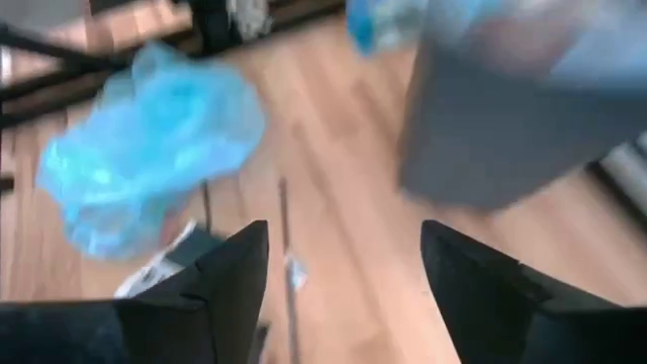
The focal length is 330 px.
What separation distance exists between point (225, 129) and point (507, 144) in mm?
300

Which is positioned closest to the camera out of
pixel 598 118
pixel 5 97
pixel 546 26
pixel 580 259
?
pixel 546 26

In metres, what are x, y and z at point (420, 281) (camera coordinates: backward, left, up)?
(-0.365, -0.109, -0.114)

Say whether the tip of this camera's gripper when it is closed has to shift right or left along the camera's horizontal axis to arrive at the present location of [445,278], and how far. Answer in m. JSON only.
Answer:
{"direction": "right", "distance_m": 0.023}

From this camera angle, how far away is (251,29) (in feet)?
1.684

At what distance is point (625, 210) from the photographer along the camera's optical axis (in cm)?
38.2

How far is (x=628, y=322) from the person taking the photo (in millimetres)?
43

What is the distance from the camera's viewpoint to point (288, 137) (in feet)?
1.485

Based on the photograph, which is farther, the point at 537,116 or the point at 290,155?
the point at 290,155

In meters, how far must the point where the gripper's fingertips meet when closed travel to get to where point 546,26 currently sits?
0.117

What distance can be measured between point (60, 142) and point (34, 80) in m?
0.242

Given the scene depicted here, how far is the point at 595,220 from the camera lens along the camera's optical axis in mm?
381

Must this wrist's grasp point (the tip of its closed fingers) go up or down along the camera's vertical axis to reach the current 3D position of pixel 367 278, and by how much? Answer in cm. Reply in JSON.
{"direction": "down", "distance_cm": 9.3}

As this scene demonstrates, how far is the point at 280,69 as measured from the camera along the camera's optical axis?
0.502m

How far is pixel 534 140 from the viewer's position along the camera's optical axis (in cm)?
22.4

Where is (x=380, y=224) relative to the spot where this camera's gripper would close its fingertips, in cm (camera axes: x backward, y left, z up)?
(-28.5, -5.9, -3.5)

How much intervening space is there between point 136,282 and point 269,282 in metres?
0.158

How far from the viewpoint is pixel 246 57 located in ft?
1.693

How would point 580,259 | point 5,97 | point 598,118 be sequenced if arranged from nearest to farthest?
point 598,118 → point 580,259 → point 5,97

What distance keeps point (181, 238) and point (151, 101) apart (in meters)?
0.170

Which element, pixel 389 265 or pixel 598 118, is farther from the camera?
pixel 389 265

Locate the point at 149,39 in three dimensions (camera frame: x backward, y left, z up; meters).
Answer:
(-0.528, 0.284, 0.229)

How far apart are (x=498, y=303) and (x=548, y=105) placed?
0.164 metres

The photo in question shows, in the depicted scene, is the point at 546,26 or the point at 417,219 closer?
the point at 546,26

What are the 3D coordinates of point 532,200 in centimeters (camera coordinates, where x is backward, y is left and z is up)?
(-39.6, -25.6, -2.5)

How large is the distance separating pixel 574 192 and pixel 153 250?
0.522 meters

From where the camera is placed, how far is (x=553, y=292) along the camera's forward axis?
6.2cm
